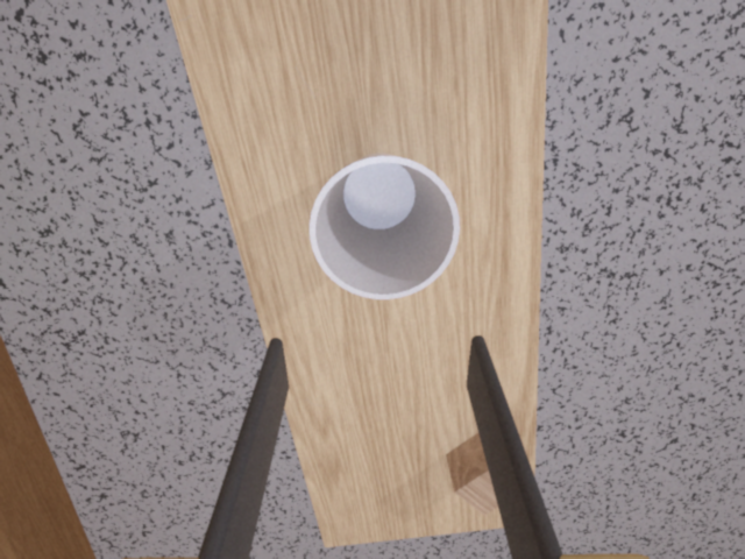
the cube left or right of hand = right
the cup depth along approach from the gripper tips (m) = 0.187
tool-frame planar fingertip move to pixel column 716, row 14 (m; positive means right and down) = (0.206, -0.097)
pixel column 728, row 168 separation from fingertips (m) = 0.317
the cup sideways correction (m; positive means right) = 0.007
pixel column 139, row 346 lateral side vs the fingertips = left
